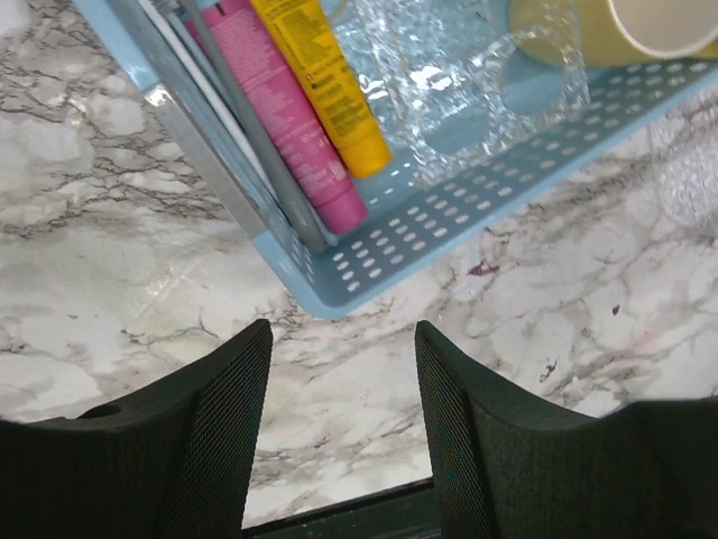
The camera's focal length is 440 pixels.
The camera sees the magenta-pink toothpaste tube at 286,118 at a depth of 26 cm.
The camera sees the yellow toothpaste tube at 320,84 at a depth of 25 cm.
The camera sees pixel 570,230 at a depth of 36 cm.
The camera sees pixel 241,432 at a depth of 11 cm.
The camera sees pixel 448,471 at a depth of 9 cm.
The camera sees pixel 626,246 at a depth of 38 cm.
